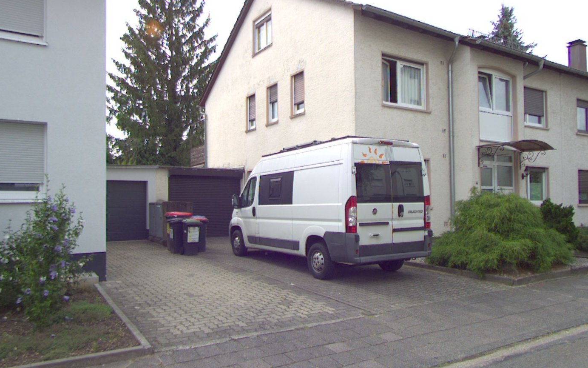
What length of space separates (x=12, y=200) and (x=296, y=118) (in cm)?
867

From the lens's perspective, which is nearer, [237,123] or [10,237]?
[10,237]

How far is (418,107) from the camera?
12.6m

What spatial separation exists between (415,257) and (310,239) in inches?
77.7

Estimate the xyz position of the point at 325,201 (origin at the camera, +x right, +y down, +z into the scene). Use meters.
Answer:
(0.56, 0.31, 7.79)

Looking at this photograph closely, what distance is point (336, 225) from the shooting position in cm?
752

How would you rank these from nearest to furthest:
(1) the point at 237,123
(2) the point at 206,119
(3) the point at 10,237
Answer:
(3) the point at 10,237 < (1) the point at 237,123 < (2) the point at 206,119

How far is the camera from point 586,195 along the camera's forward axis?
20.6m

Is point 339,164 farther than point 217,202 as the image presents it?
No

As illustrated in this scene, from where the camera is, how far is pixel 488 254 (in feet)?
27.0

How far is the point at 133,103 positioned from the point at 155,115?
249 cm

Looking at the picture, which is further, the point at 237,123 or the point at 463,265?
the point at 237,123

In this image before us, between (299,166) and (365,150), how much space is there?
60.9 inches

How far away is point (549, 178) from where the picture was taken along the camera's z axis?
1670 cm

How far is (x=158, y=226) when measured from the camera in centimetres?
1315

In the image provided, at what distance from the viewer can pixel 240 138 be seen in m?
16.6

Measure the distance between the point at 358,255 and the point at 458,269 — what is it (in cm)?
280

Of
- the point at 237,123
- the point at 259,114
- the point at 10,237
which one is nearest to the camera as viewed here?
the point at 10,237

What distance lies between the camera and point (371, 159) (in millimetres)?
7612

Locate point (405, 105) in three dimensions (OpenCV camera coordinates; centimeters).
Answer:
(308, -211, 1227)

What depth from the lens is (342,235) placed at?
290 inches

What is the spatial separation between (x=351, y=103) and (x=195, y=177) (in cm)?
656

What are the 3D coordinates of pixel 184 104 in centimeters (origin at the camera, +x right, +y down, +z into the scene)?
(-784, -547, 2955)
